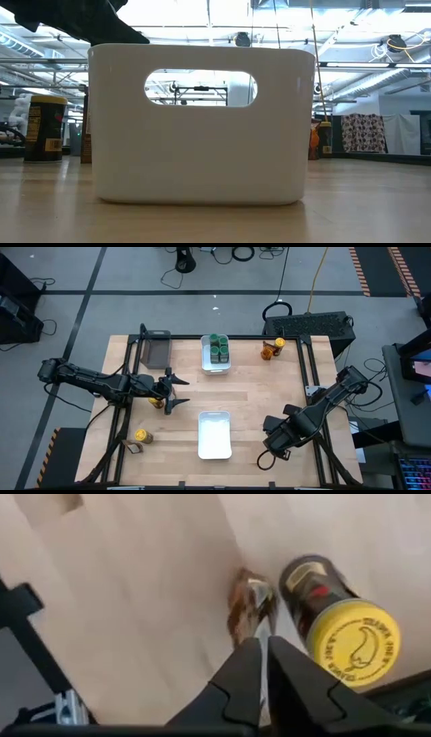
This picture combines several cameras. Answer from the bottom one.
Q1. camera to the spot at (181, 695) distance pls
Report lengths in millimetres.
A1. 329

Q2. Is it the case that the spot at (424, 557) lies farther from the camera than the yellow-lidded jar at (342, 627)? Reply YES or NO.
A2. YES

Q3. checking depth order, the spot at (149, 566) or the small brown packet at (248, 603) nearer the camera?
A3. small brown packet at (248, 603)

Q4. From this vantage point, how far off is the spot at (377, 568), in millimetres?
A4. 279

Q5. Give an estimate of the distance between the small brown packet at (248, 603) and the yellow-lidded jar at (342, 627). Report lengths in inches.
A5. 2.8

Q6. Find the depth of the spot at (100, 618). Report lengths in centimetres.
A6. 29.9

